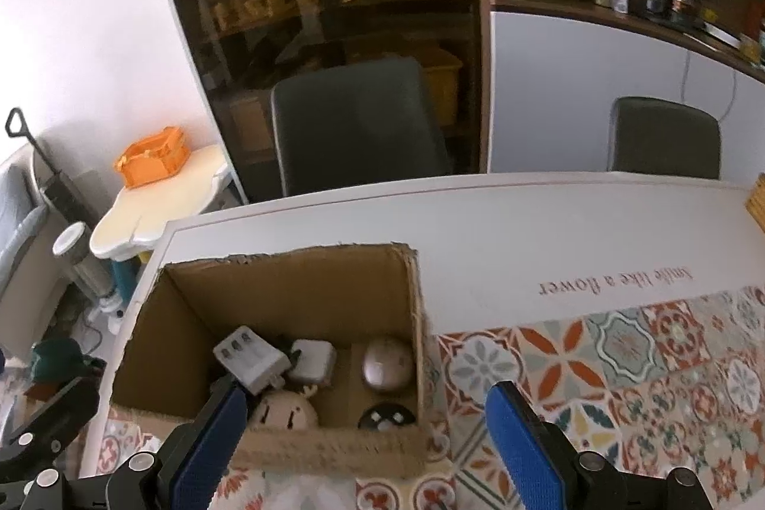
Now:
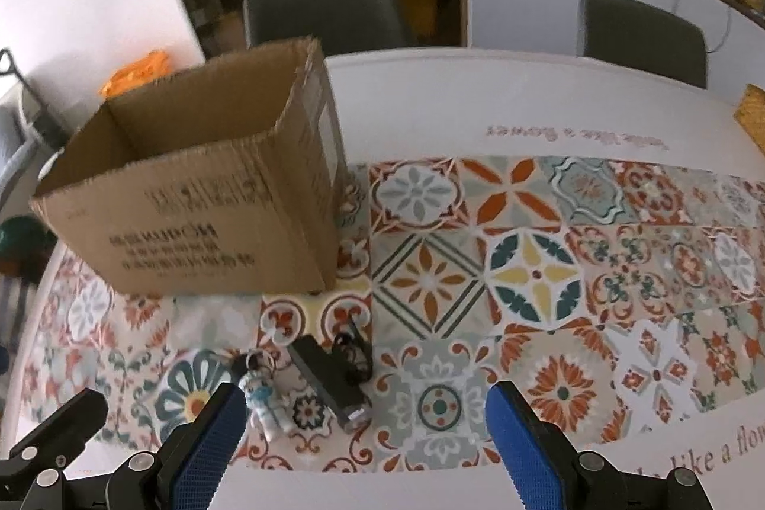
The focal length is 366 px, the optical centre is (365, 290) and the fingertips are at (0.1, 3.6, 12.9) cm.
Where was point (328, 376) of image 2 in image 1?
out of view
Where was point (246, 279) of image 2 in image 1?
[335, 459]
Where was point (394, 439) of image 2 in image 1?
out of view
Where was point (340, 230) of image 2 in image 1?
[422, 416]
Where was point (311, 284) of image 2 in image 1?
[401, 468]
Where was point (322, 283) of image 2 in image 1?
[412, 467]
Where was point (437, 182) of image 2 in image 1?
[501, 356]
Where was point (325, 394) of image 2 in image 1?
out of view
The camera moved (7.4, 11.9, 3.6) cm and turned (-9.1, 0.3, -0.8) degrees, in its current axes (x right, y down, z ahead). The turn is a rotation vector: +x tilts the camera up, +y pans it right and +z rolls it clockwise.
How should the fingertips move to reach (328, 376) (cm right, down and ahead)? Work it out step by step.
Same point in image 1: out of view, so can't triangulate
Estimated depth ≈ 22.9 cm
Right of the camera = (x − centre x) × depth ÷ focal length = (328 − 365) × 22.9 ÷ 366 = -2.3 cm
Down from the camera = (y − centre y) × depth ÷ focal length = (376 − 290) × 22.9 ÷ 366 = 5.4 cm
From the fingertips = (right, down, depth) − fingertips = (-2.3, 5.4, 22.9) − (0.1, 3.6, 12.9) = (-2.4, 1.8, 10.0) cm
Between the fingers? no
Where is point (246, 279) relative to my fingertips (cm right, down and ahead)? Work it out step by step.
Same point in image 1: (335, 459)
Lens distortion: too large to triangulate
Estimated depth ≈ 27.5 cm
Right of the camera ≈ -9.3 cm
Down from the camera ≈ -0.8 cm
From the fingertips = (right, down, depth) − fingertips = (-9.3, -0.8, 27.5) − (0.1, 3.6, 12.9) = (-9.4, -4.4, 14.6) cm
Between the fingers? no
